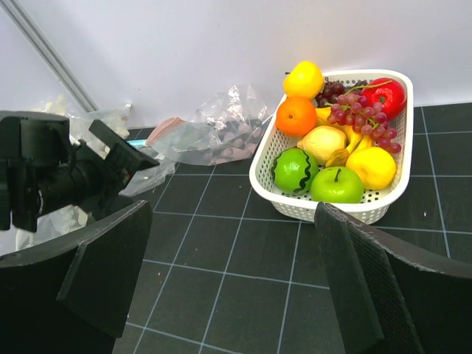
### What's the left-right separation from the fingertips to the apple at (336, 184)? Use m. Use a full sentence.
Measured sideways from the fingers, the position of the apple at (336, 184) is 0.152 metres right.

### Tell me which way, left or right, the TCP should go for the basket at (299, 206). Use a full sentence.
Relative to my fingers, the basket at (299, 206) is on my right.

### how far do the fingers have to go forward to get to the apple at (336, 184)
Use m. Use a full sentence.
The axial distance from the jaws to the apple at (336, 184) is 0.188 metres.

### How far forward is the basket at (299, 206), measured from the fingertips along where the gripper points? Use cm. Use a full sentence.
The forward offset of the basket at (299, 206) from the gripper's fingertips along the gripper's axis is 15.2 centimetres.

